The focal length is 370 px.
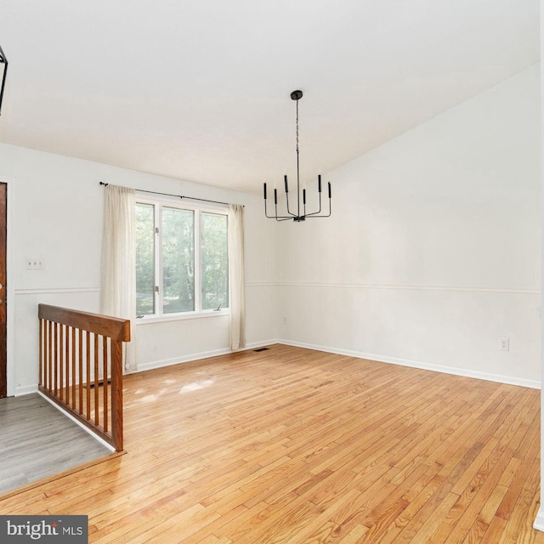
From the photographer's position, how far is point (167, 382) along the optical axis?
4039 mm

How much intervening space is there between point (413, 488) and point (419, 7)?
10.8ft

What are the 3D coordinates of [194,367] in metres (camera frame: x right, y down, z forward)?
(-0.97, 1.20, 4.69)

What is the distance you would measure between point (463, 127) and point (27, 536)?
197 inches

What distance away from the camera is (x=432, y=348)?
447 centimetres

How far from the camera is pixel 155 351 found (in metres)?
4.68

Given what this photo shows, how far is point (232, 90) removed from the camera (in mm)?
3350

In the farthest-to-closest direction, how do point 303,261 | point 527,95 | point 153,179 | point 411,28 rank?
1. point 303,261
2. point 153,179
3. point 527,95
4. point 411,28

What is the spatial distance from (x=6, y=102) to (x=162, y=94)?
4.02 ft

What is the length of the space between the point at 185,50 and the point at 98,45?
600 mm

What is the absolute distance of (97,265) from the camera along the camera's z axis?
418 centimetres

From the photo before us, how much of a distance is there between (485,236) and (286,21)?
296cm

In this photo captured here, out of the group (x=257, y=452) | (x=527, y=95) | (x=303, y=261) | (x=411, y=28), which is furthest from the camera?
(x=303, y=261)

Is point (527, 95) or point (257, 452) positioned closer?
point (257, 452)

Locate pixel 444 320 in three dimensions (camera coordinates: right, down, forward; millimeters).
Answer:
(2016, 560, 4367)

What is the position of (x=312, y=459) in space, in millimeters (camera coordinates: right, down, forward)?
(257, 1195, 2389)

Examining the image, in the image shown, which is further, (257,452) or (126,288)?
(126,288)

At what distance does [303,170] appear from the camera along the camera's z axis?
211 inches

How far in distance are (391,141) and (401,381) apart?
2.97 metres

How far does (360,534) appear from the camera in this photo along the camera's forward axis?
1704 mm

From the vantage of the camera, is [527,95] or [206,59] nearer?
[206,59]

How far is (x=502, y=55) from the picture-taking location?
3.50 m

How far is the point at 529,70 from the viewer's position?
3764 mm
